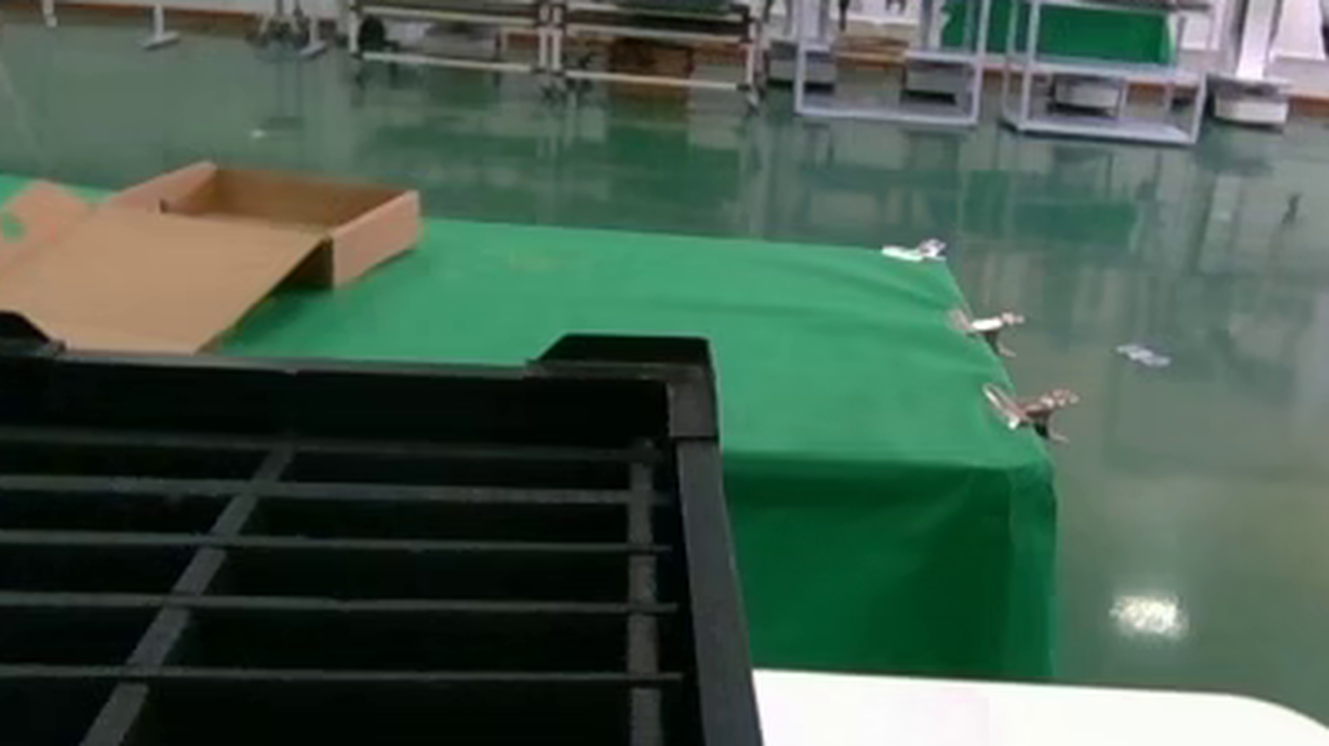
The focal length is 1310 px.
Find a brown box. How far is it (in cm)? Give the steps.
Position in the image: (361, 221)
Endpoints: (108, 204), (415, 244)
Apparent size = √((415 - 108)² + (244 - 204)²) = 310 px
True size ≈ 28.6 cm
Depth = focal length × true size / apparent size = 1310 × 28.6 / 310 = 120.9 cm
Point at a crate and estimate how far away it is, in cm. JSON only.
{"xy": [71, 644], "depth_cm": 38.4}
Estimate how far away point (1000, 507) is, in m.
0.924
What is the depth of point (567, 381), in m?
0.518
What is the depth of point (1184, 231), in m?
4.719
